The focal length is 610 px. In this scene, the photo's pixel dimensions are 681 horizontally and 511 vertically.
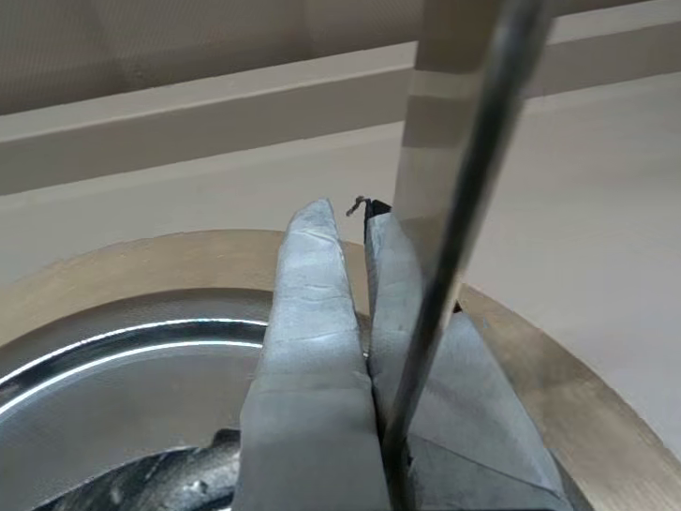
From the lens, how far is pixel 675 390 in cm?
19.1

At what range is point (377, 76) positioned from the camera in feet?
0.754

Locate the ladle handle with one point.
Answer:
(481, 142)

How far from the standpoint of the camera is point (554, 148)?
24.6 cm

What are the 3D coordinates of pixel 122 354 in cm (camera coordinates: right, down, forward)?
(-7.0, 3.2, 18.9)

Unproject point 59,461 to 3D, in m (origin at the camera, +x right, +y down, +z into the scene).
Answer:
(-0.082, 0.060, 0.173)

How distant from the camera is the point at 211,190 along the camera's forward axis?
22.9cm

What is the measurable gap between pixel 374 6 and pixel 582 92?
0.097m

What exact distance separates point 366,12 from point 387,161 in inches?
2.34

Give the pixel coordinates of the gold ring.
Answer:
(593, 432)

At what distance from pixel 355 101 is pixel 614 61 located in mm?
112

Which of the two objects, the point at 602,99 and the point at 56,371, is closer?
the point at 56,371

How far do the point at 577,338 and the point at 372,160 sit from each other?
9.9cm

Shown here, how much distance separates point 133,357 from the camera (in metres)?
0.189

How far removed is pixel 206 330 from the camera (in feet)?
0.633

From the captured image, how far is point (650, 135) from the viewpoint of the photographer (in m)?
0.250

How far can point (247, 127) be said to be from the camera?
23.1 cm

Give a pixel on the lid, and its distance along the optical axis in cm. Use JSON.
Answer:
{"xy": [79, 377], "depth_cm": 18.5}
